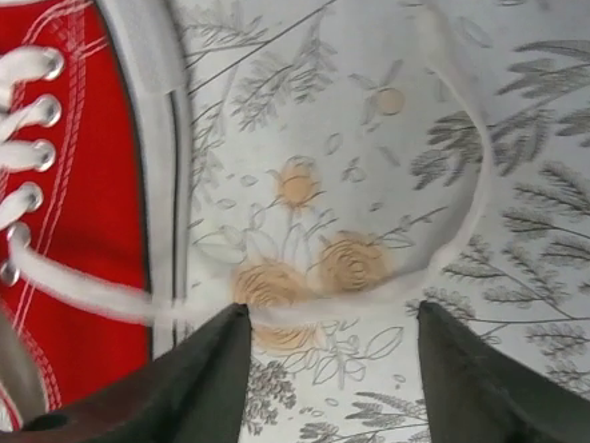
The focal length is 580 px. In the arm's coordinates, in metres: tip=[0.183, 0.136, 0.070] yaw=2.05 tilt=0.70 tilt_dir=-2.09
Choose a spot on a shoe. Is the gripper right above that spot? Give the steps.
Shoe: pixel (62, 72)
Going straight down, the gripper lands at: (413, 244)
Offset right in the picture ≈ -0.116 m
Offset up in the picture ≈ 0.060 m
Picture right, in the arm's axes = (cos(yaw), sin(yaw)) = (cos(2.05), sin(2.05)) = (-0.461, 0.887)
Picture up, in the arm's axes = (-sin(yaw), cos(yaw)) = (-0.887, -0.461)
Move = offset right × picture right + offset up × picture up = -0.116 × (-0.461, 0.887) + 0.060 × (-0.887, -0.461) = (0.000, -0.131) m
Target = tip + move = (0.183, 0.136) + (0.000, -0.131) = (0.183, 0.005) m
Length of the move = √(0.000² + (-0.131)²) = 0.131 m
Lined up (within 0.02 m)? 0.131 ≥ 0.02, so no
